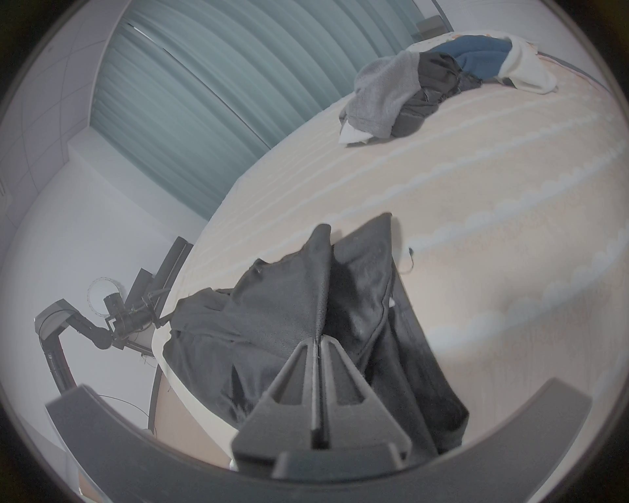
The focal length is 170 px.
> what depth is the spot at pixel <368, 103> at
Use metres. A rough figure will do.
0.20 metres
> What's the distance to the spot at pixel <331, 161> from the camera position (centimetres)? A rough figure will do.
32 centimetres
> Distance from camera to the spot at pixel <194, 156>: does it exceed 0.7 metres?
yes
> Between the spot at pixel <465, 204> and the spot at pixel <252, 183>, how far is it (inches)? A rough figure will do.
32 inches
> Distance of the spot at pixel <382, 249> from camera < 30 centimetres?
yes
